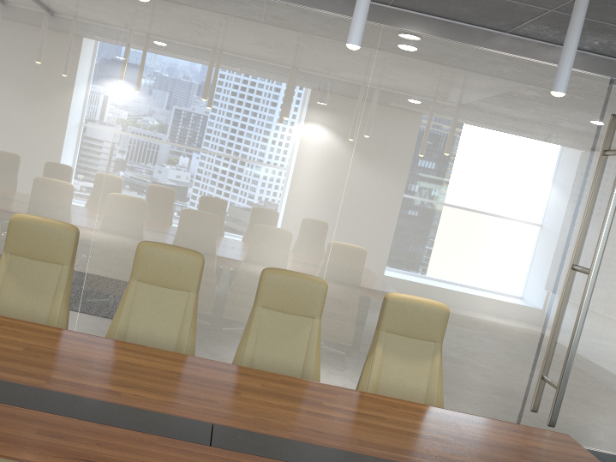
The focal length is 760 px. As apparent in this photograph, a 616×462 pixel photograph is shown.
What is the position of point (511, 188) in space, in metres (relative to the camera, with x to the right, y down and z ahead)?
(1.73, -0.36, 6.62)

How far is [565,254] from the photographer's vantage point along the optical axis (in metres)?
6.71

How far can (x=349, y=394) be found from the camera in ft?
13.6

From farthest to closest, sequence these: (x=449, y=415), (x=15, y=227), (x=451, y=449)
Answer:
(x=15, y=227)
(x=449, y=415)
(x=451, y=449)

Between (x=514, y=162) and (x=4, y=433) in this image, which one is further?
(x=514, y=162)

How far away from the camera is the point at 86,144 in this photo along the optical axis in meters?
6.28

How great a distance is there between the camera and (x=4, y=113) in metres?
6.20

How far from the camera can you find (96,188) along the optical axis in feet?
20.7

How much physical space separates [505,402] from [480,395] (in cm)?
23

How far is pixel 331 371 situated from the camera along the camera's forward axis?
261 inches

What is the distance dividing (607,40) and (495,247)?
1.83m

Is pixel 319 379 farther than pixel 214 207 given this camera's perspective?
No

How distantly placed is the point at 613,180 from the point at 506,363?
181 cm

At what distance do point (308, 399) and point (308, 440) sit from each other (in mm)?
618

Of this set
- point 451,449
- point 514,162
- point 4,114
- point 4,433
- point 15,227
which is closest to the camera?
point 4,433

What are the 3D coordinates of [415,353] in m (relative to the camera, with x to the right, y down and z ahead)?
(0.69, 0.78, 4.89)

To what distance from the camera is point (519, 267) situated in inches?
263

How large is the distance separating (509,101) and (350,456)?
421 centimetres

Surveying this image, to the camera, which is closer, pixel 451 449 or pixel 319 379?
pixel 451 449

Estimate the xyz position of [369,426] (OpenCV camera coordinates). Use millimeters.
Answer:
(297, 944, 3660)

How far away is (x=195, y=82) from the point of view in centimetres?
631

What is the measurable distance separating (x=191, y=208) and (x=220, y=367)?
8.38ft

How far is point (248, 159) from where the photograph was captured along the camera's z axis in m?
6.41
